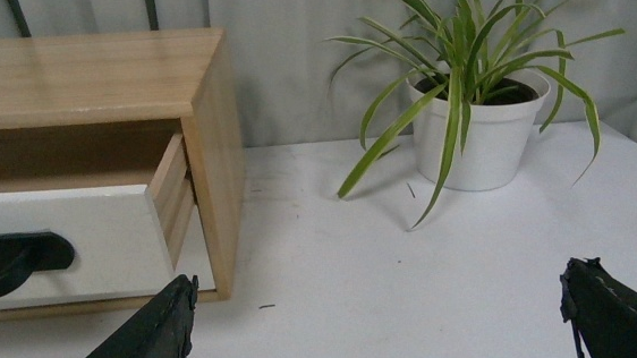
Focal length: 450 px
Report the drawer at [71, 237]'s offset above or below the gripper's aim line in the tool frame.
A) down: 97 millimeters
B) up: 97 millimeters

A)

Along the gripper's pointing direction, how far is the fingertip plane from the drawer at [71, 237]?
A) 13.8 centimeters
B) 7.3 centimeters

A)

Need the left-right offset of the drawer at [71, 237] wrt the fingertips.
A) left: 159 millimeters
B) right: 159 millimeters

A)

